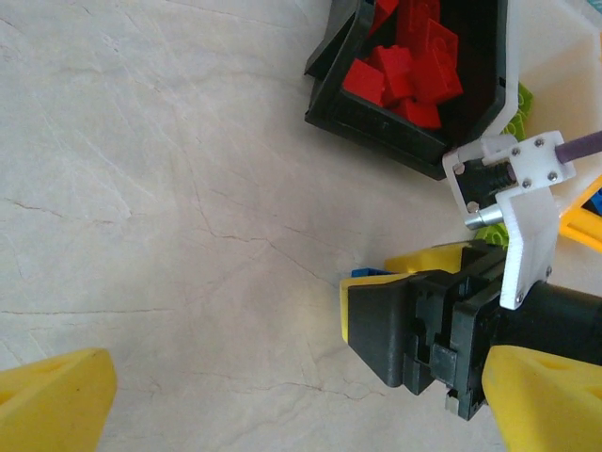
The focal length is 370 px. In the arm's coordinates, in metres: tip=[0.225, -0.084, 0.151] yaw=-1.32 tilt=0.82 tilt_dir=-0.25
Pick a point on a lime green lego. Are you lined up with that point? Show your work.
Lime green lego: at (494, 234)
Where the gripper would land, going straight down: (189, 341)
Gap right in the image ≈ 0.251 m
Gap up in the image ≈ 0.080 m
Image right, in the arm's axes = (cos(yaw), sin(yaw)) = (cos(-1.32), sin(-1.32)) = (0.248, -0.969)
Image up, in the arm's axes = (-sin(yaw), cos(yaw)) = (0.969, 0.248)
Move = gap right × image right + gap up × image up = 0.251 × (0.248, -0.969) + 0.080 × (0.969, 0.248) = (0.140, -0.223) m
New position = tip + move = (0.225, -0.084) + (0.140, -0.223) = (0.365, -0.307) m
Length of the move = √(0.140² + (-0.223)²) = 0.263 m
Lined up (within 0.02 m)? 0.263 ≥ 0.02, so no
